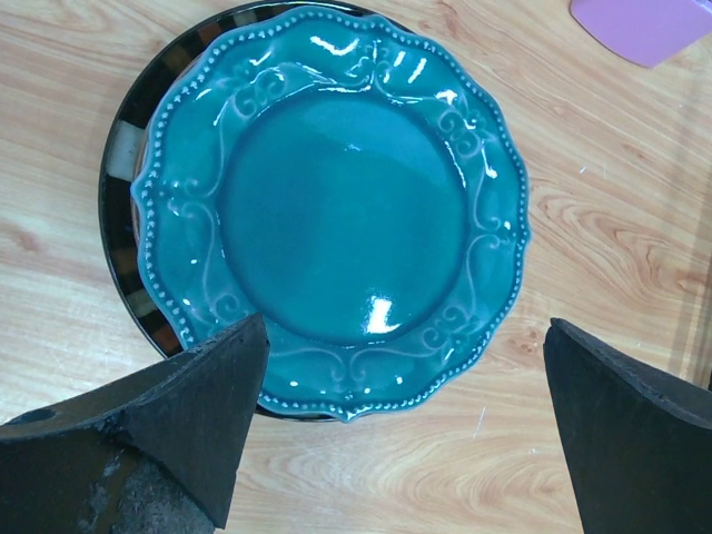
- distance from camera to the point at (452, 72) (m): 0.259
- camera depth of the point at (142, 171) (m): 0.216
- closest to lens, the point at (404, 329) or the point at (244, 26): point at (244, 26)
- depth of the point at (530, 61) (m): 0.328
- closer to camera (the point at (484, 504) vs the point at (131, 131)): point at (131, 131)
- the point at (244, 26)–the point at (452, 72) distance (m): 0.108
